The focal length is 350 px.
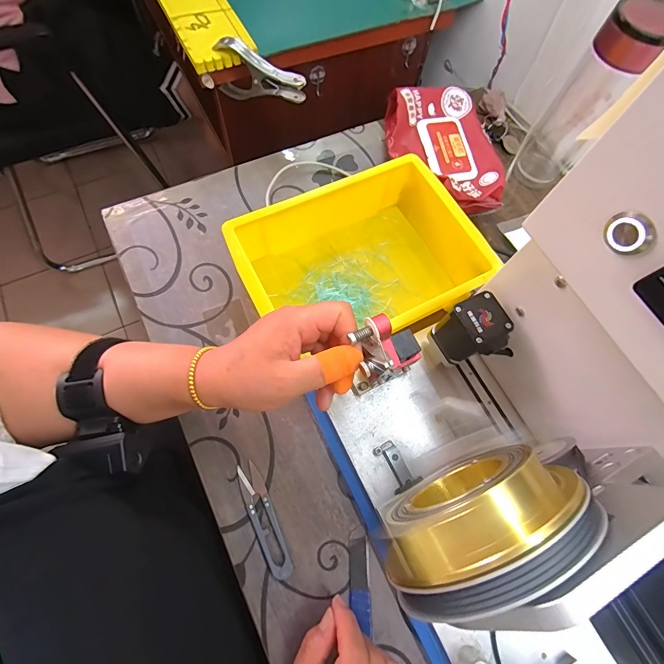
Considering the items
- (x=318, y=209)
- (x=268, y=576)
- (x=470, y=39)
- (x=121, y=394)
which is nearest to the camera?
(x=121, y=394)

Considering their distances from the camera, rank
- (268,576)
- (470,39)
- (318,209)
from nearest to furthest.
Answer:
(268,576) < (318,209) < (470,39)

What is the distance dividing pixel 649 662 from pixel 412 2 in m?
0.735

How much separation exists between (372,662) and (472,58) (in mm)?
803

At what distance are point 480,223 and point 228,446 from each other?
41.9 centimetres

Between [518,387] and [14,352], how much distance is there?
435 millimetres

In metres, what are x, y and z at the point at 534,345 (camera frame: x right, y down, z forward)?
(0.182, 0.013, 0.314)

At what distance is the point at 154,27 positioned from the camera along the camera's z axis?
705 millimetres

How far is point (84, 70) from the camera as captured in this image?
2.246ft

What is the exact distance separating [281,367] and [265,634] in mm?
241

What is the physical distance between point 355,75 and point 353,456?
0.567 m

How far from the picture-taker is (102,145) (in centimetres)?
135.7

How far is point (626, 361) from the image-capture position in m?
0.250

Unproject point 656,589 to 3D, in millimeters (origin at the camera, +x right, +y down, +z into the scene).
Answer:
(230, 183, 248)

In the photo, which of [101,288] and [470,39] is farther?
[101,288]

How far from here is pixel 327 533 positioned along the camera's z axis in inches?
12.94

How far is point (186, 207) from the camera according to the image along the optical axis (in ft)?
1.468

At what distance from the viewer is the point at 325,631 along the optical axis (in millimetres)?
271

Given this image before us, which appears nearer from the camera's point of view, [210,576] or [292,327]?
[292,327]

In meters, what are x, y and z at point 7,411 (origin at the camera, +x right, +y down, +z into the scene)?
(-0.248, 0.061, 0.268)

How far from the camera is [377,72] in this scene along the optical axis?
0.563m

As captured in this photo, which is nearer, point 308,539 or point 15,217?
point 308,539

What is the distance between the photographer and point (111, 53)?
0.681m
